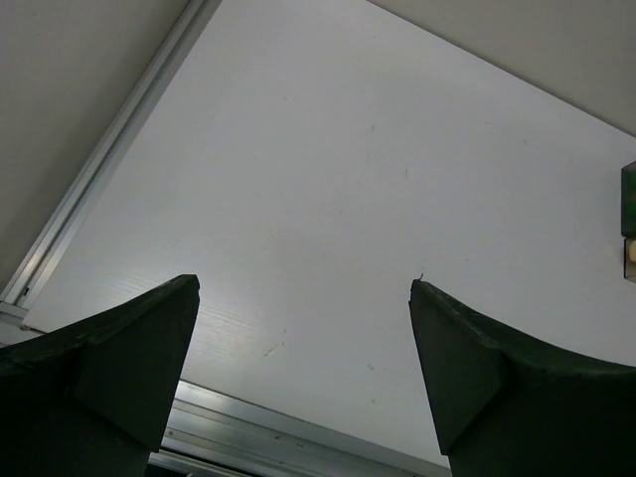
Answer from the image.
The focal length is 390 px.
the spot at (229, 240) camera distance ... 49.4 centimetres
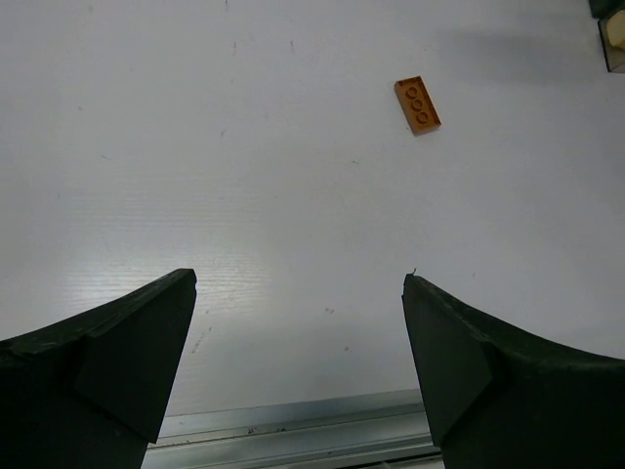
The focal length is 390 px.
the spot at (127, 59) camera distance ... 39.4 centimetres
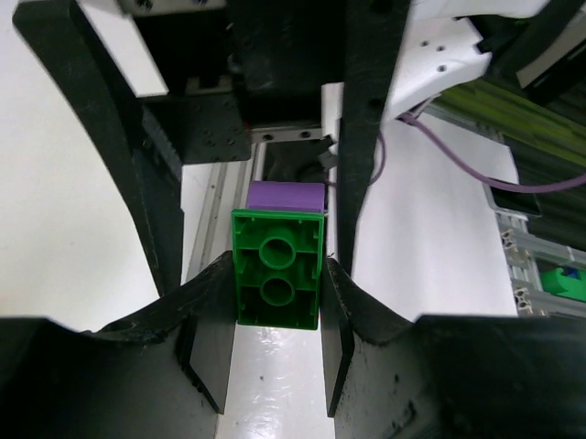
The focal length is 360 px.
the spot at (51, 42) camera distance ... 11.6 centimetres
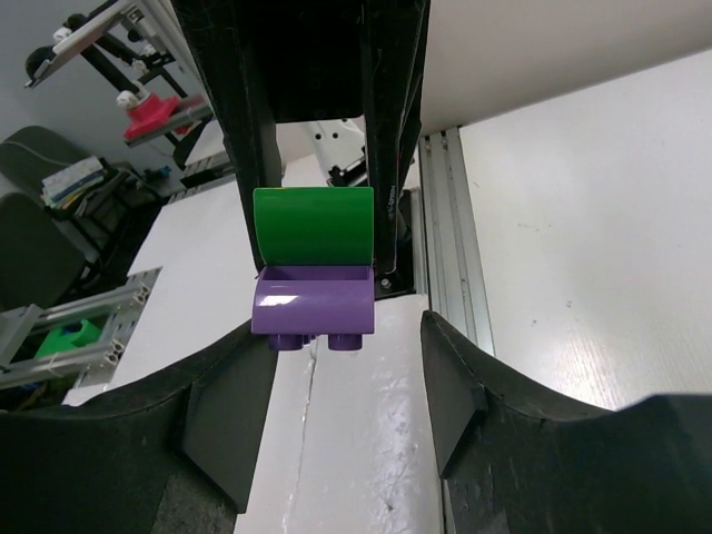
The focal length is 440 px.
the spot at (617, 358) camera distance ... 40.3 centimetres
